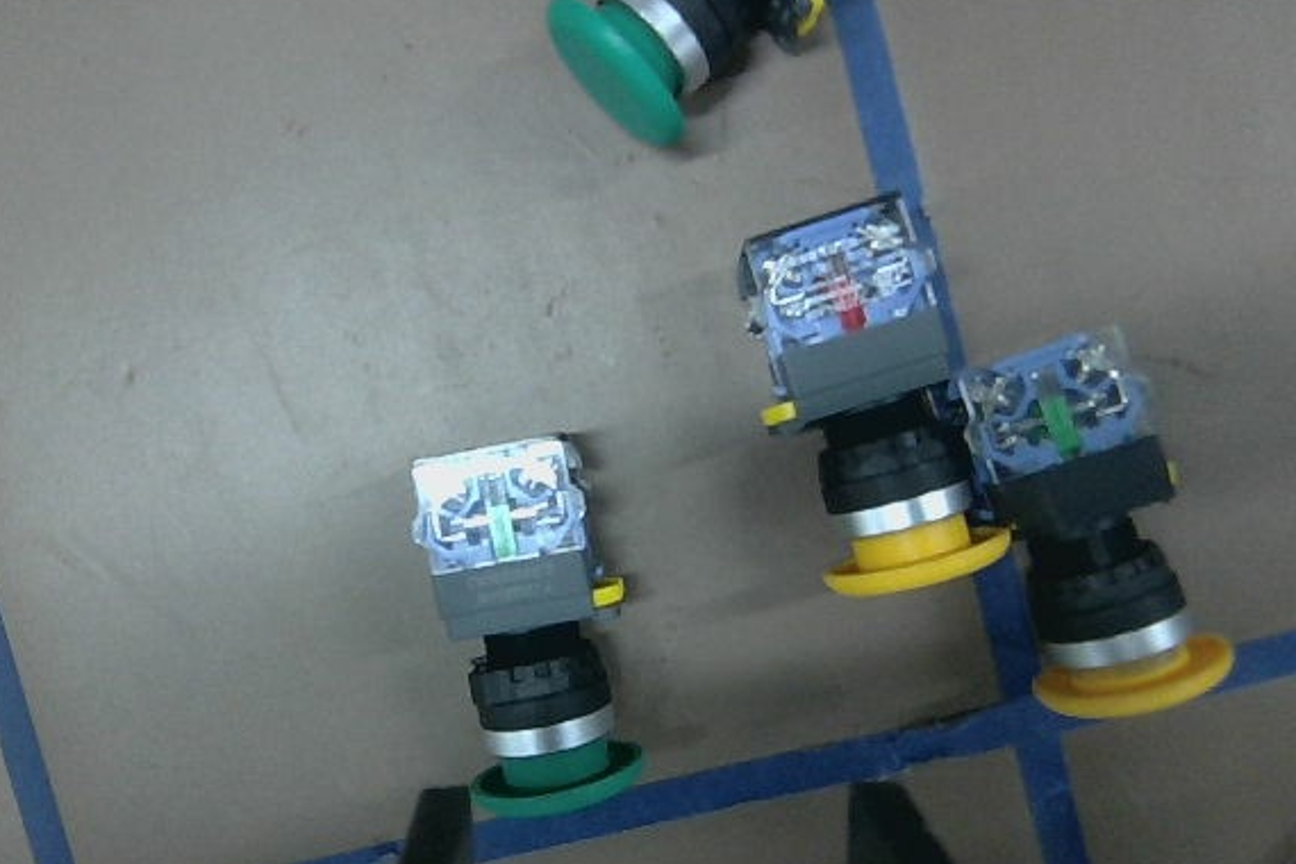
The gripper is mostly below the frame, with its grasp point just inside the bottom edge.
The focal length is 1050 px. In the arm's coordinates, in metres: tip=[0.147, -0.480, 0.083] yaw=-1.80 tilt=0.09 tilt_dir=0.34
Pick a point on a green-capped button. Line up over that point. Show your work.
Green-capped button: pixel (617, 57)
Spot straight below the gripper: (650, 689)
Gap right in the picture ≈ -0.005 m
Gap up in the picture ≈ 0.134 m
Picture right, in the arm's axes = (cos(yaw), sin(yaw)) = (cos(-1.80), sin(-1.80)) = (-0.227, -0.974)
Picture up, in the arm's axes = (-sin(yaw), cos(yaw)) = (0.974, -0.227)
Move = gap right × picture right + gap up × picture up = -0.005 × (-0.227, -0.974) + 0.134 × (0.974, -0.227) = (0.132, -0.026) m
New position = tip + move = (0.147, -0.480) + (0.132, -0.026) = (0.279, -0.506) m
Length of the move = √(0.132² + (-0.026)²) = 0.135 m
Lined up before moving (within 0.02 m)? 0.135 ≥ 0.02, so no
